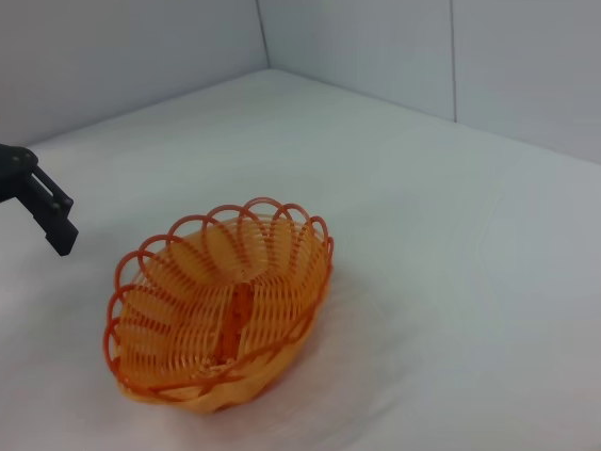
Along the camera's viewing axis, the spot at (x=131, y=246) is 54.3 cm out.
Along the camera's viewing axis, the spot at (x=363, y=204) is 53.8 cm out.
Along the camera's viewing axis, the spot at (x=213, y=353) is 36.3 cm out.
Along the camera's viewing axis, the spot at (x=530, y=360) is 34.6 cm out.
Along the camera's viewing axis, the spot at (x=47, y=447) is 35.3 cm out.
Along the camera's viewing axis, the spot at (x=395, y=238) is 48.1 cm out.
